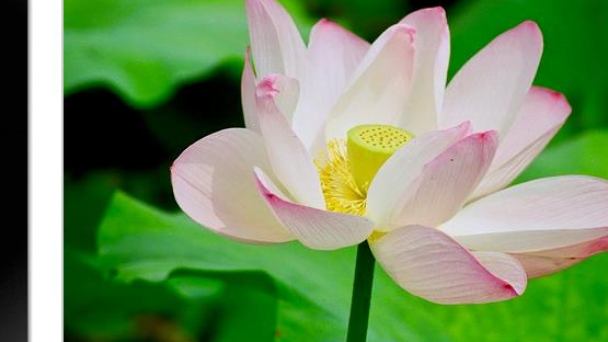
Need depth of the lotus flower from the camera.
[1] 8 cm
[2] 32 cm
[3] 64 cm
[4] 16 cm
3
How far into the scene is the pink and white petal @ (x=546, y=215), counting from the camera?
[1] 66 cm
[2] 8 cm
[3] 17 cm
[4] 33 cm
1
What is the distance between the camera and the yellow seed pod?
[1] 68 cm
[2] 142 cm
1
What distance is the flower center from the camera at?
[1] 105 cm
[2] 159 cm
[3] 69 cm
3
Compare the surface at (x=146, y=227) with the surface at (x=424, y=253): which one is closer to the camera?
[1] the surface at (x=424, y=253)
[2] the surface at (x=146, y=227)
1
